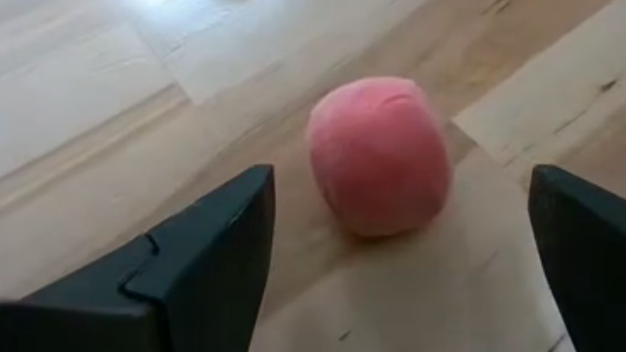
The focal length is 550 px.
To fit around the pink ball, the fingers should spread 2.6 cm.
